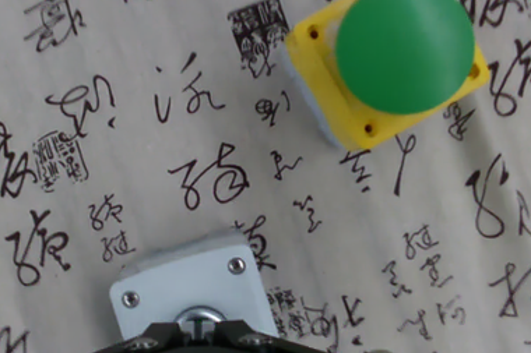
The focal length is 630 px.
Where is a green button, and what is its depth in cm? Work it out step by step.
Pixel: (403, 52)
Edge pixels: (336, 47), (474, 47)
Apparent size = 474 - 336 = 138 px
Physical size ~ 5.9 cm
Distance = focal length * physical size / apparent size = 630 * 5.9 / 138 = 26.9 cm
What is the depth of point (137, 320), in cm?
29.3
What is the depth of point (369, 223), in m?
0.361
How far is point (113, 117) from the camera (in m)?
0.361
